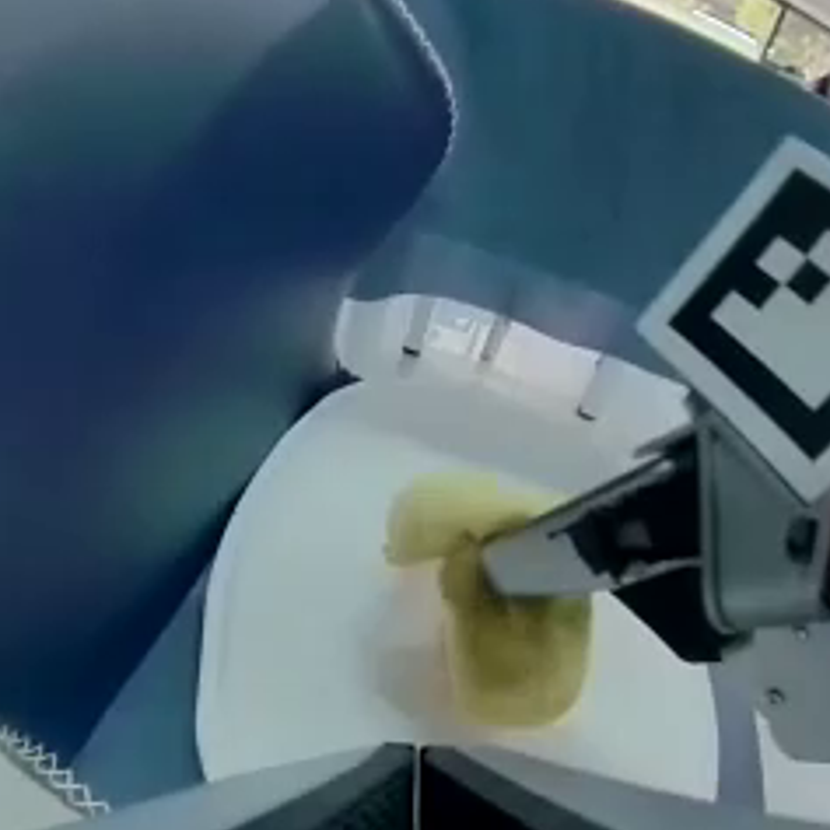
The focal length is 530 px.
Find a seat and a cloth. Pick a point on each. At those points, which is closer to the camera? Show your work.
Seat: pixel (309, 656), depth ≈ 25.1 cm
Cloth: pixel (502, 646), depth ≈ 21.9 cm
Compare the depths: 21.9 < 25.1
Answer: cloth
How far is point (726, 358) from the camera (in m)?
0.11
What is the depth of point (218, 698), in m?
0.22
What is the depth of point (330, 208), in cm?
30.6
